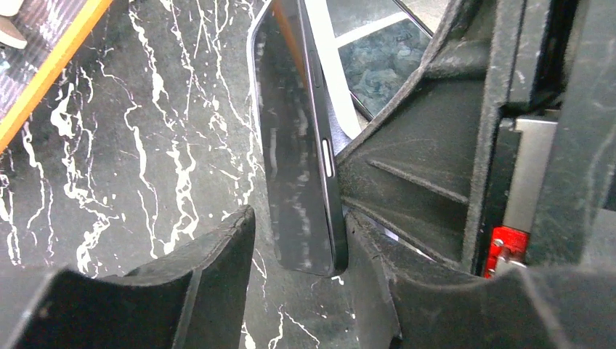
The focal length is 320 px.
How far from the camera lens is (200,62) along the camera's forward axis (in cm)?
29.1

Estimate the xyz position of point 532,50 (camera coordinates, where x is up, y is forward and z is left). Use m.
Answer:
(0.027, 0.067, -0.050)

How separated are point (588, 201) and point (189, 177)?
280 millimetres

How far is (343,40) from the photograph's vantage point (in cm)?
24.7

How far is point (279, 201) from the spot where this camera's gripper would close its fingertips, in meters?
0.015

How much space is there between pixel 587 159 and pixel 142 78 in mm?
340

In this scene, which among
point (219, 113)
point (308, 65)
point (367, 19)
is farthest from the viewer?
point (219, 113)

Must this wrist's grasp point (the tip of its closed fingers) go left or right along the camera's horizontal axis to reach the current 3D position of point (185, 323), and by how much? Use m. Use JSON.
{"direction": "left", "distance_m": 0.021}

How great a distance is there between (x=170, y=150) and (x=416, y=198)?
24.9 centimetres

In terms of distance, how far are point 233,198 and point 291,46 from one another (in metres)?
0.165

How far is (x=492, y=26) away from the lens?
0.081 metres

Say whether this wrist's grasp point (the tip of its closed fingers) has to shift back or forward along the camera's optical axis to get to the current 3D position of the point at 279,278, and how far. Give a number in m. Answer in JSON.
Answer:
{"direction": "forward", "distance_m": 0.117}

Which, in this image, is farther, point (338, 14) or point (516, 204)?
point (338, 14)

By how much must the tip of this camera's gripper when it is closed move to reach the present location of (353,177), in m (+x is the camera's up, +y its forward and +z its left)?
(0.018, -0.012, -0.025)

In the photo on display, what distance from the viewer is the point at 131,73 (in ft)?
1.023

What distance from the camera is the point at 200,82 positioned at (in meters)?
0.291

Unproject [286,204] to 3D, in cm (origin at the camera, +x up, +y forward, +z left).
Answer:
(-1.3, 15.5, 0.8)

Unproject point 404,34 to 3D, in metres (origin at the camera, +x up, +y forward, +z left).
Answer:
(0.107, 0.234, -0.076)

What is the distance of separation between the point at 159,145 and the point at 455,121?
10.84 inches

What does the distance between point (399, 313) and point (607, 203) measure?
0.156 ft

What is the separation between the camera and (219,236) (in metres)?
0.103

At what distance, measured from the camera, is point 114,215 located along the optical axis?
1.027 ft

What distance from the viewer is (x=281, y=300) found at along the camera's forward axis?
0.871 feet

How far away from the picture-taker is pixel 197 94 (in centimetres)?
29.1

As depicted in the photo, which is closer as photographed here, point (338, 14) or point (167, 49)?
point (338, 14)

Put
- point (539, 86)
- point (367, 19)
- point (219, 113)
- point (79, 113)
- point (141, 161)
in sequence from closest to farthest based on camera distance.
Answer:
1. point (539, 86)
2. point (367, 19)
3. point (219, 113)
4. point (141, 161)
5. point (79, 113)

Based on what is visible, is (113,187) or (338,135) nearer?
(338,135)
